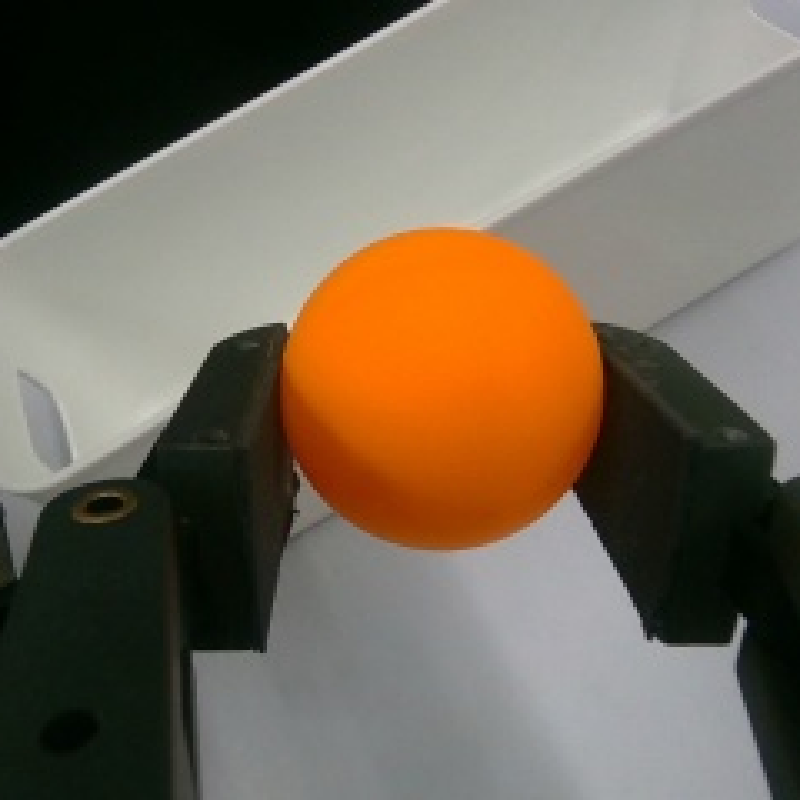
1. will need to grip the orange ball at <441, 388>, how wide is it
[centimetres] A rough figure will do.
4 centimetres
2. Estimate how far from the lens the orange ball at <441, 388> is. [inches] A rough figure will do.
3 inches
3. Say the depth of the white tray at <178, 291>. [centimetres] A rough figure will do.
27 centimetres
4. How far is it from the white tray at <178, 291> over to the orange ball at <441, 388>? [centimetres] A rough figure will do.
20 centimetres
